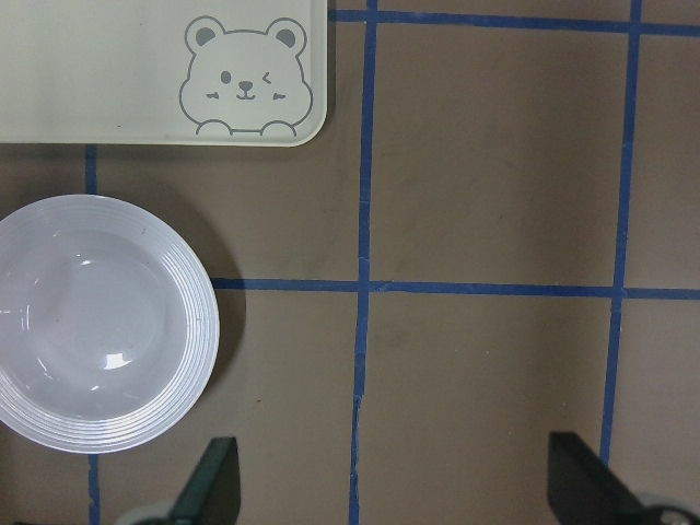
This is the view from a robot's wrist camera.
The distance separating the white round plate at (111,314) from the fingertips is 377 mm.
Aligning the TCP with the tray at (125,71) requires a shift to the left.
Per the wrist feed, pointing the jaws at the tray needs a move up.
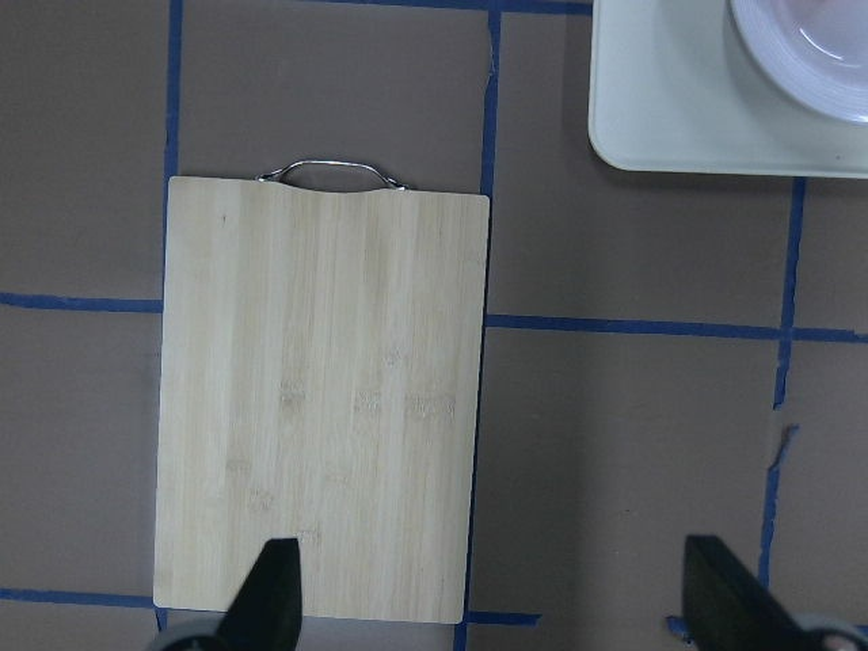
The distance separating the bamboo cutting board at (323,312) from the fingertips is 343 mm.
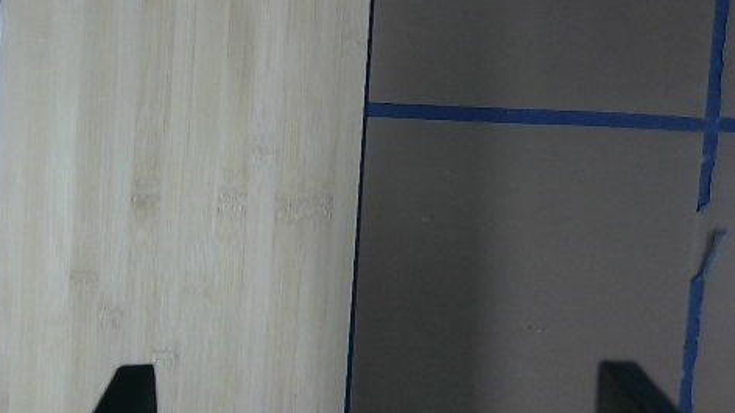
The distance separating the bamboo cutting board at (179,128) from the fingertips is 342 mm.
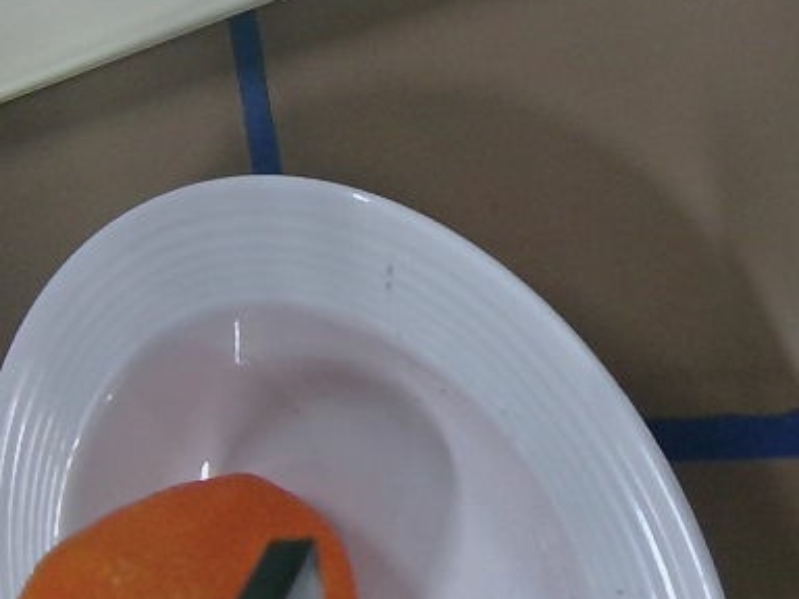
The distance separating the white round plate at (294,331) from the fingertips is 104 mm.
